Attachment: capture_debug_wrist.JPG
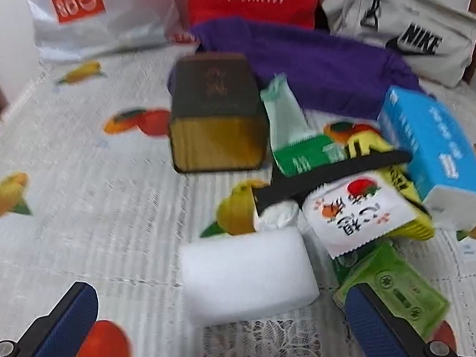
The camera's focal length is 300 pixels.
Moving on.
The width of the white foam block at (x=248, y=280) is 5cm.
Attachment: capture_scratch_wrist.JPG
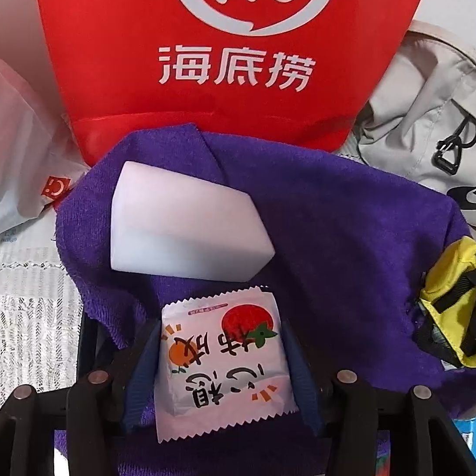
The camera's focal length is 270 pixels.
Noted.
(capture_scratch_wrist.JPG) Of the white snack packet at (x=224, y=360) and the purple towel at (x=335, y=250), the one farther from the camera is the purple towel.
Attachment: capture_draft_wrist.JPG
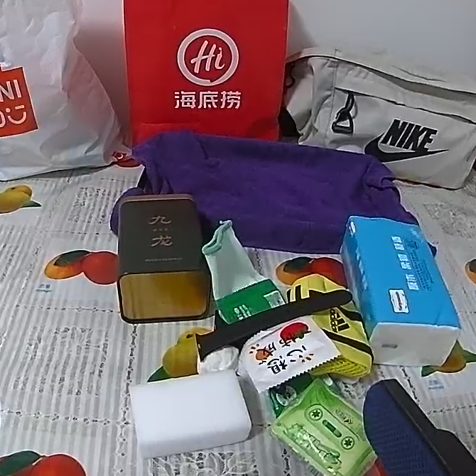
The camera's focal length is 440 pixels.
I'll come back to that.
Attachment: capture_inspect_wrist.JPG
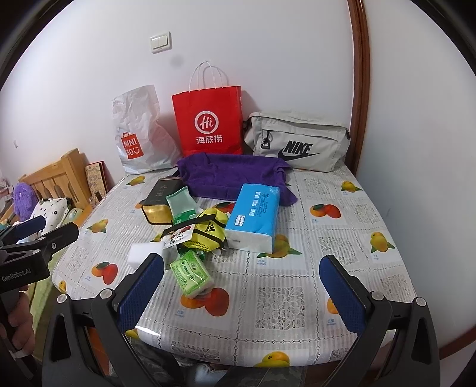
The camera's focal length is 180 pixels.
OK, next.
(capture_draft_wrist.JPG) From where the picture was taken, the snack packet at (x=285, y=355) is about 31cm away.
